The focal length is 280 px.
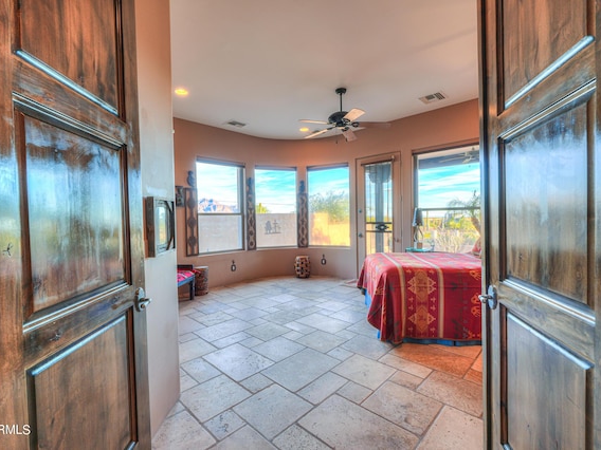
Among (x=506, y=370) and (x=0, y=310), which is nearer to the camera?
(x=0, y=310)

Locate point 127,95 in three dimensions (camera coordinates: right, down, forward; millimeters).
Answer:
(-772, -577, 1206)

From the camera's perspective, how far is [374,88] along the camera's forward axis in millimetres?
3909

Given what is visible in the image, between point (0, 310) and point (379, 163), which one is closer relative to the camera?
point (0, 310)

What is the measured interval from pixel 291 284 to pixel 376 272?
257cm

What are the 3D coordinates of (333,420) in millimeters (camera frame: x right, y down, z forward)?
(215, 1290, 1817)

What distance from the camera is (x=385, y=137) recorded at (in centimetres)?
537

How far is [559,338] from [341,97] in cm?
395

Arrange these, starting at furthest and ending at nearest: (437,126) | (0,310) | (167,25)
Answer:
(437,126)
(167,25)
(0,310)

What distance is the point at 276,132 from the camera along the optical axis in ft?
18.9

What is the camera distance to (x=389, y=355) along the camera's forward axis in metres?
2.70

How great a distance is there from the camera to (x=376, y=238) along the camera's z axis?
5.62 metres

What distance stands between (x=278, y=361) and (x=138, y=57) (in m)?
2.54

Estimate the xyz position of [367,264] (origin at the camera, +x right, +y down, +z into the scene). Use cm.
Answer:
(94, 56, 392)

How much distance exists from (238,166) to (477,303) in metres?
4.70

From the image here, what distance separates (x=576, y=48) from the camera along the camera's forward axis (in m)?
0.78

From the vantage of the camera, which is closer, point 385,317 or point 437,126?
point 385,317

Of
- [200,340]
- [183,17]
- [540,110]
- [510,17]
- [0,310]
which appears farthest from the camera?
[200,340]

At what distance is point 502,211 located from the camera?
3.98 feet

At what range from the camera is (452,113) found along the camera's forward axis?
463cm

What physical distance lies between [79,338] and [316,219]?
560cm

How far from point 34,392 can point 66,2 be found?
115cm

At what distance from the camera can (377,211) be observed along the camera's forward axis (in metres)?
5.59
